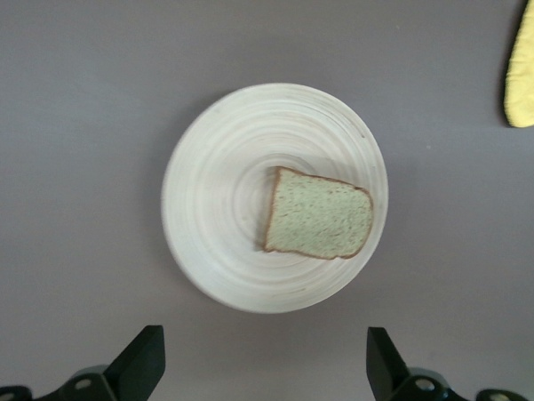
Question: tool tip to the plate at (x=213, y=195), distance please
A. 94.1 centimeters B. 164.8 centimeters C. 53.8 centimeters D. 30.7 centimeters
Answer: D

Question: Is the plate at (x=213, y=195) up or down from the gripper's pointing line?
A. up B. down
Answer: A

